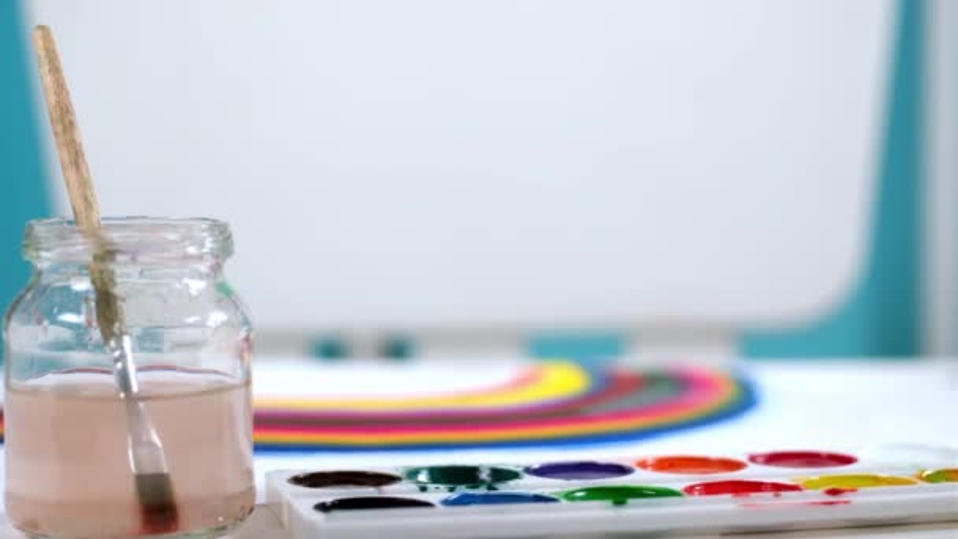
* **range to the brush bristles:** 589 millimetres
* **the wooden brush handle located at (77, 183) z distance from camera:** 603 millimetres
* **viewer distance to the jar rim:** 597 millimetres
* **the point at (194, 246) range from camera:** 612 millimetres
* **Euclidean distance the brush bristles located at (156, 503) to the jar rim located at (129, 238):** 78 millimetres
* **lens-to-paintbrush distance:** 603 millimetres
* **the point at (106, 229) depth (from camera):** 599 millimetres
